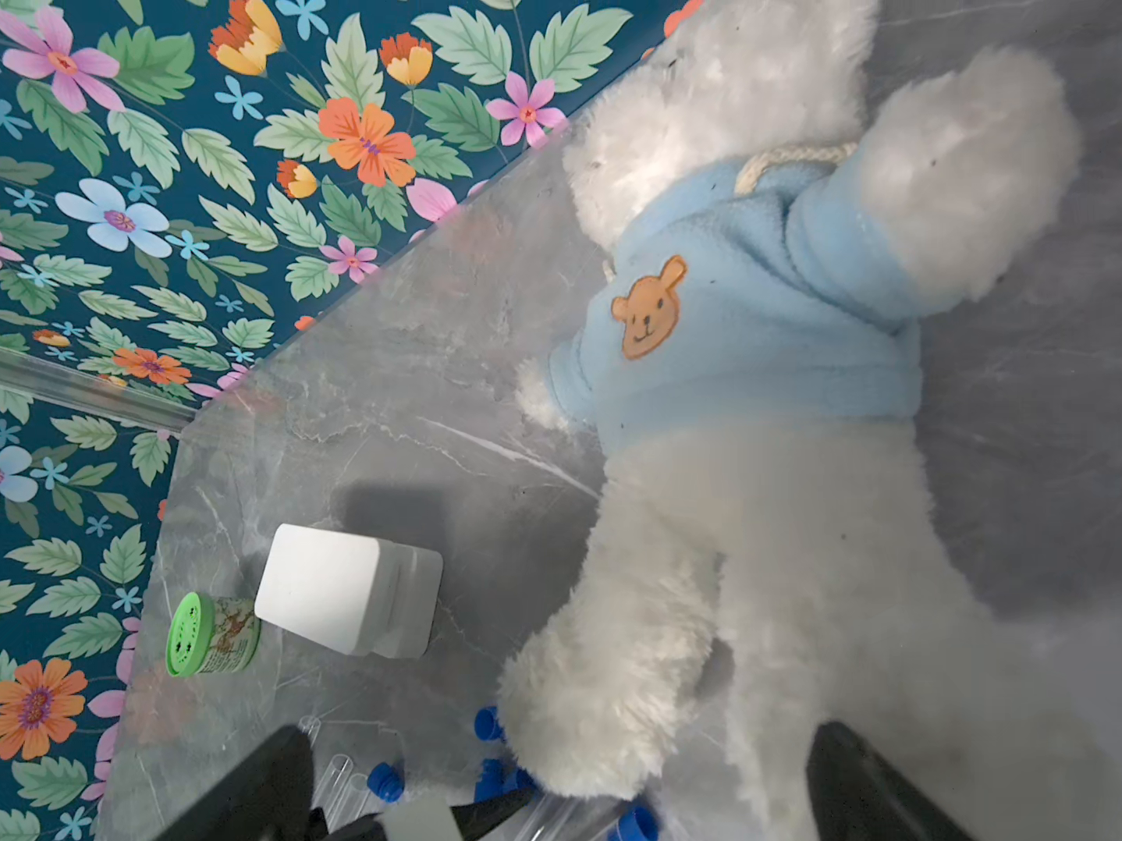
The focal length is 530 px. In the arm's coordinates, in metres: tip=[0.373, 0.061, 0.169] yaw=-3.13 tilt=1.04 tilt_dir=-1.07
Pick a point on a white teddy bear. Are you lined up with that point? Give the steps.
White teddy bear: pixel (737, 370)
Spot straight below the gripper: (798, 726)
Gap right in the image ~ 0.026 m, after correcting for the viewing angle (in raw pixels, the point is left of the landing spot)
Gap up in the image ~ 0.092 m
Image right, in the arm's axes = (cos(yaw), sin(yaw)) = (cos(-3.13), sin(-3.13)) = (-1.000, -0.012)
Image up, in the arm's axes = (-sin(yaw), cos(yaw)) = (0.012, -1.000)
Move = gap right * image right + gap up * image up = 0.026 * (-1.000, -0.012) + 0.092 * (0.012, -1.000) = (-0.025, -0.092) m
Target = tip + move = (0.373, 0.061) + (-0.025, -0.092) = (0.348, -0.031) m
Length of the move = sqrt((-0.025)**2 + (-0.092)**2) = 0.095 m
Lined up (within 0.02 m)? 0.095 >= 0.02, so no
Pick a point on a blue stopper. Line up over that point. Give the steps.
Blue stopper: pixel (633, 835)
Spot straight below the gripper: (798, 726)
Gap right in the image ~ -0.070 m
Gap up in the image ~ -0.041 m
Image right, in the arm's axes = (cos(yaw), sin(yaw)) = (cos(-3.13), sin(-3.13)) = (-1.000, -0.012)
Image up, in the arm's axes = (-sin(yaw), cos(yaw)) = (0.012, -1.000)
Move = gap right * image right + gap up * image up = -0.070 * (-1.000, -0.012) + (-0.041) * (0.012, -1.000) = (0.070, 0.042) m
Target = tip + move = (0.373, 0.061) + (0.070, 0.042) = (0.443, 0.103) m
Length of the move = sqrt(0.070**2 + 0.042**2) = 0.082 m
Lined up before the move (within 0.02 m)? 0.082 >= 0.02, so no
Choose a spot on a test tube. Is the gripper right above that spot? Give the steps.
Test tube: pixel (550, 812)
Spot straight below the gripper: (798, 726)
Gap right in the image ~ -0.123 m
Gap up in the image ~ -0.041 m
Image right, in the arm's axes = (cos(yaw), sin(yaw)) = (cos(-3.13), sin(-3.13)) = (-1.000, -0.012)
Image up, in the arm's axes = (-sin(yaw), cos(yaw)) = (0.012, -1.000)
Move = gap right * image right + gap up * image up = -0.123 * (-1.000, -0.012) + (-0.041) * (0.012, -1.000) = (0.123, 0.042) m
Target = tip + move = (0.373, 0.061) + (0.123, 0.042) = (0.496, 0.103) m
Length of the move = sqrt(0.123**2 + 0.042**2) = 0.130 m
Lined up (within 0.02 m)? 0.130 >= 0.02, so no
